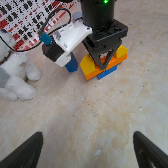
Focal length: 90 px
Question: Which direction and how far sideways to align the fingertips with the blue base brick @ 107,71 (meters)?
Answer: I'd say 0.060 m to the right.

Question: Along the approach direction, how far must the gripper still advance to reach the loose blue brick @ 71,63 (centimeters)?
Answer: It's 23.6 cm.

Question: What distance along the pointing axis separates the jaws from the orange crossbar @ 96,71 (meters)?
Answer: 0.175 m.

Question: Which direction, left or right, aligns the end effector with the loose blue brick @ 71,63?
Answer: Left, as far as I can tell.

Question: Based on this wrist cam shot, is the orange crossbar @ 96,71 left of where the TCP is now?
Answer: no

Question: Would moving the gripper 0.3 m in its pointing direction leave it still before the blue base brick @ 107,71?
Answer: no

